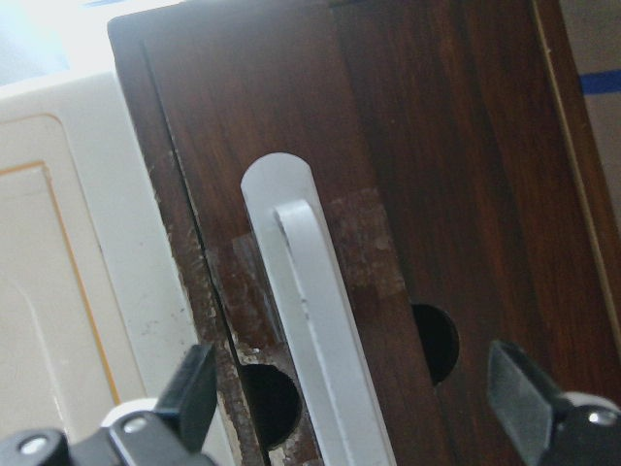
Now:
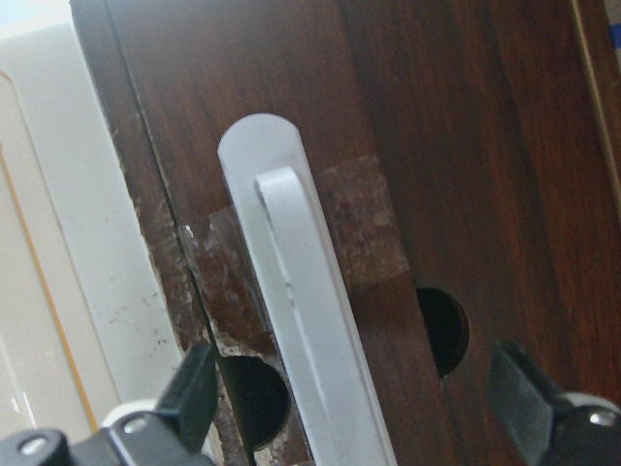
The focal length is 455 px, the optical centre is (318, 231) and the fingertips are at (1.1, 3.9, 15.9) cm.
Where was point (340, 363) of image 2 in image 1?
[348, 369]
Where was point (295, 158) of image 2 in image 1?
[307, 191]
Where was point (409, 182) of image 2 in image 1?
[405, 210]
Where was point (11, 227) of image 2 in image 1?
[57, 250]
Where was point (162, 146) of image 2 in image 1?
[192, 180]
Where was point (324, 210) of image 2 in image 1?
[331, 235]
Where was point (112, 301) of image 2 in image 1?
[144, 315]
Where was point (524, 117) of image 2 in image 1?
[505, 154]
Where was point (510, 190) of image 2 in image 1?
[494, 218]
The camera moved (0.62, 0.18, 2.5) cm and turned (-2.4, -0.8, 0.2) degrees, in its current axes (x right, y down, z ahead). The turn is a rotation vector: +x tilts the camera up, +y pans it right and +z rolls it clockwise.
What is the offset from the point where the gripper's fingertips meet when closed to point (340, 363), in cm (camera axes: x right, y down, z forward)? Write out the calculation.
In image 1: (348, 369)
Lens distortion: small
With the camera's turn undone = (348, 369) rotated by (2.4, 0.8, -0.2) degrees = (354, 348)
Shift in y = 348 - 363 = -15 px
Pixels from centre = 348 - 231 = 117 px
Depth = (focal length × move down - pixels from centre × move ahead) / shift = (455 × 0.18 - 117 × 2.5) / (-15) = (81.9 - 292.5) / (-15) = -210.6 / (-15) = 14.0 cm
Right of the camera = (x - centre x) × depth / focal length = (340 - 318) × 14.0 / 455 = 0.7 cm
Down from the camera = (y - centre y) × depth / focal length = (363 - 231) × 14.0 / 455 = 4.1 cm
From the fingertips = (right, down, depth) - fingertips = (0.7, 4.1, 14.0) - (1.1, 3.9, 15.9) = (-0.4, 0.2, -1.9) cm
Between the fingers? yes
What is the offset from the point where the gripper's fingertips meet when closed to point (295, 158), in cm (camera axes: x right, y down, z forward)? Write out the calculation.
In image 1: (307, 191)
Lens distortion: small
With the camera's turn undone = (307, 191) rotated by (2.4, 0.8, -0.2) degrees = (313, 172)
Shift in x = 313 - 295 = 18 px
Pixels from centre = 313 - 318 = -5 px
Depth = (focal length × move right - pixels from centre × move ahead) / shift = (455 × 0.62 - (-5) × 2.5) / 18 = (282.1 - (-12.5)) / 18 = 294.6 / 18 = 16.4 cm
Right of the camera = (x - centre x) × depth / focal length = (295 - 318) × 16.4 / 455 = -0.8 cm
Down from the camera = (y - centre y) × depth / focal length = (158 - 231) × 16.4 / 455 = -2.6 cm
From the fingertips = (right, down, depth) - fingertips = (-0.8, -2.6, 16.4) - (1.1, 3.9, 15.9) = (-1.9, -6.5, 0.5) cm
Between the fingers? no
